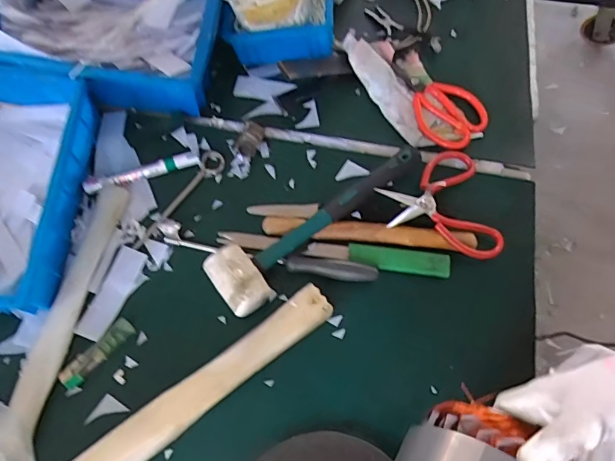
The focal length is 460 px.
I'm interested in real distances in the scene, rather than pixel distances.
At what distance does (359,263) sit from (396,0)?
1.338 ft

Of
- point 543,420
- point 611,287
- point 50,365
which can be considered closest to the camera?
point 543,420

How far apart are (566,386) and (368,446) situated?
21.8 centimetres

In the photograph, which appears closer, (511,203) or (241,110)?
(511,203)

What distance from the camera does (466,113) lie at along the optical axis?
0.615 m

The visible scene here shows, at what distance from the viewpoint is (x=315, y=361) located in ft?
1.671

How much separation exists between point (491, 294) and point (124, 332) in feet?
1.348

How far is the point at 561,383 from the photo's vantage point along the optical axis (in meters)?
0.327

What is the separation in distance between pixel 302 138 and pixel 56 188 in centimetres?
29.4

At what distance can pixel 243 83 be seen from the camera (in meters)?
0.628

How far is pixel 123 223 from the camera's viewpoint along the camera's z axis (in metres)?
0.558

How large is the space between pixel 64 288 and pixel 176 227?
0.455 feet

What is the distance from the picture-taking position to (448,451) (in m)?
0.345

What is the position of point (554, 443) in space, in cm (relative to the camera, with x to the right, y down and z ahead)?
(15.2, 13.1, 28.5)

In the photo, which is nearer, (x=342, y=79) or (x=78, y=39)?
(x=78, y=39)

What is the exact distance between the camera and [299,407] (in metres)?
0.494

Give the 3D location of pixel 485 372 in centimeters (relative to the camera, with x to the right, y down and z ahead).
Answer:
(19.5, 15.5, 50.6)

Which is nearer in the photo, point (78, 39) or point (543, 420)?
point (543, 420)

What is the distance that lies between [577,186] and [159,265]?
1264 mm

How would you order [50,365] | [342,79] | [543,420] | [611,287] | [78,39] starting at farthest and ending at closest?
[611,287]
[342,79]
[78,39]
[50,365]
[543,420]

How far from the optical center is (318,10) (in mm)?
598

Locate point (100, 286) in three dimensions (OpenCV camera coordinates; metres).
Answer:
(-0.237, 0.064, 0.531)

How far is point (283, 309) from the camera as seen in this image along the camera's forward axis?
1.636ft
